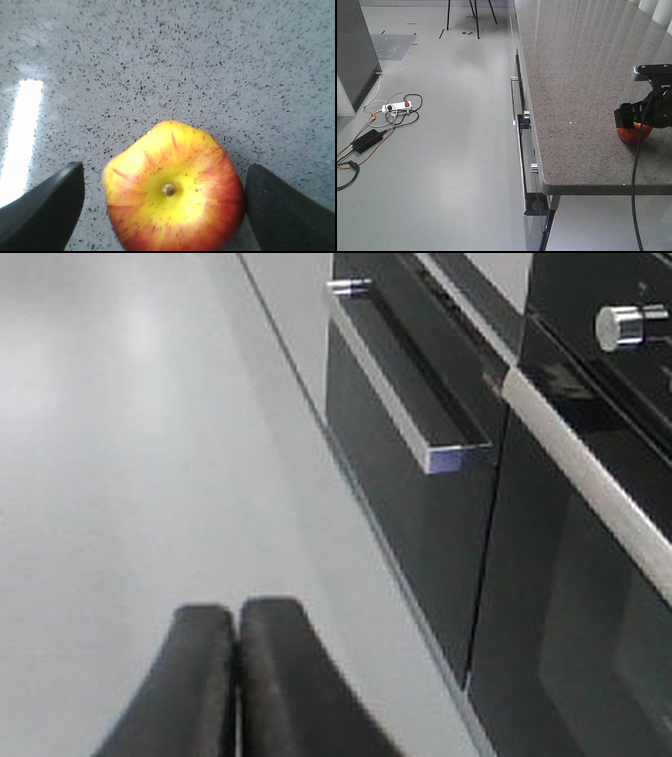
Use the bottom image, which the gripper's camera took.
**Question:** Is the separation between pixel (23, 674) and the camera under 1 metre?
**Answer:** no

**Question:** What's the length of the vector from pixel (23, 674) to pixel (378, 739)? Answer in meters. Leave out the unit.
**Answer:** 1.38

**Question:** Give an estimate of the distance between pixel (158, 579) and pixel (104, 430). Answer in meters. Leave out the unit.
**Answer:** 0.42

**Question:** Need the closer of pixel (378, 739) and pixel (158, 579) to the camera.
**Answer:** pixel (378, 739)

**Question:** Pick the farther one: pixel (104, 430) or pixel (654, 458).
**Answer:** pixel (104, 430)

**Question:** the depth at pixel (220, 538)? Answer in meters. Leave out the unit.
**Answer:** 1.66

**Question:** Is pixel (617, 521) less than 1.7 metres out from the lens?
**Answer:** yes

